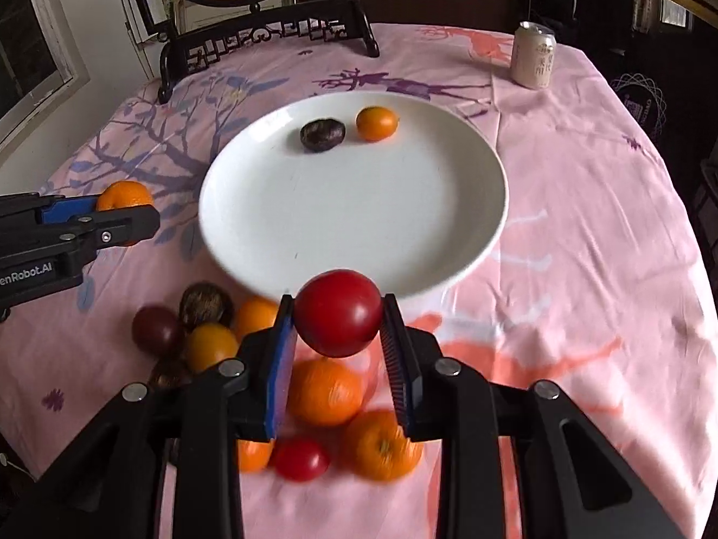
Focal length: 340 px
[request] If I put my fingers on the left side of the red tomato seen at column 337, row 313, from the camera's view, are they between the red tomato seen at column 337, row 313 and the drink can seen at column 534, row 54?
[a] yes
[b] no
[reply] [b] no
[request] First claim: the drink can seen at column 534, row 54 is closer to the camera than the red tomato seen at column 337, row 313. Second claim: the red tomato seen at column 337, row 313 is closer to the camera than the drink can seen at column 534, row 54. Which should be rejected, the second claim or the first claim?
[a] the second claim
[b] the first claim
[reply] [b] the first claim
[request] After trading the spots of the red tomato seen at column 337, row 313 and the drink can seen at column 534, row 54, which way would the red tomato seen at column 337, row 313 have moved in the picture, left or right?
[a] left
[b] right
[reply] [b] right
[request] Towing the drink can seen at column 534, row 54 and the red tomato seen at column 337, row 313 away from the lens together, is the red tomato seen at column 337, row 313 the trailing one?
[a] yes
[b] no
[reply] [a] yes
